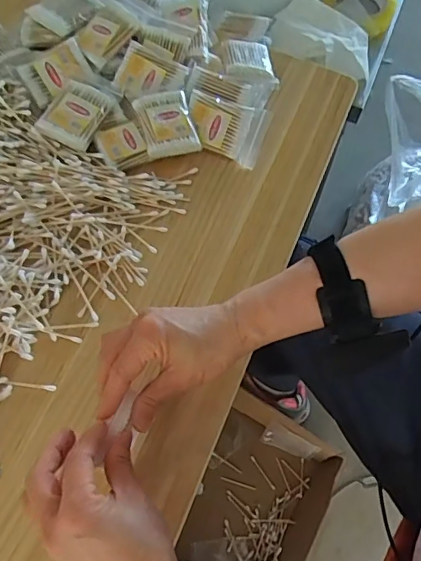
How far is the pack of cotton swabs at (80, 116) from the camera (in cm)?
55.4
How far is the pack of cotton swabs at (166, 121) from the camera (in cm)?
56.1
